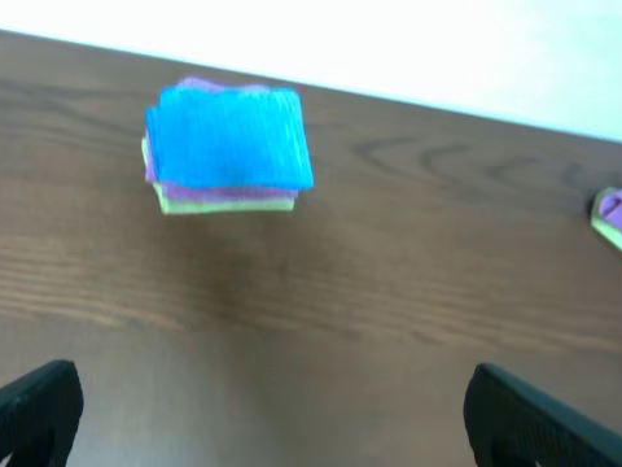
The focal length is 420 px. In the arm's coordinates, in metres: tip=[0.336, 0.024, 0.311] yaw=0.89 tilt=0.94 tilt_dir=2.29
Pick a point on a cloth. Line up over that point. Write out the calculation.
Cloth: pixel (227, 135)
Spot straight below the gripper: (185, 429)
Error right in the image ≈ 0.011 m
Error up in the image ≈ 0.266 m
Image right, in the arm's axes = (cos(yaw), sin(yaw)) = (cos(0.89), sin(0.89)) = (0.629, 0.777)
Image up, in the arm's axes = (-sin(yaw), cos(yaw)) = (-0.777, 0.629)
Move = error right × image right + error up × image up = 0.011 × (0.629, 0.777) + 0.266 × (-0.777, 0.629) = (-0.200, 0.176) m
Target = tip + move = (0.336, 0.024) + (-0.200, 0.176) = (0.136, 0.200) m
Distance to move = √((-0.200)² + 0.176²) = 0.266 m
Lined up before moving (within 0.02 m)? 0.266 ≥ 0.02, so no
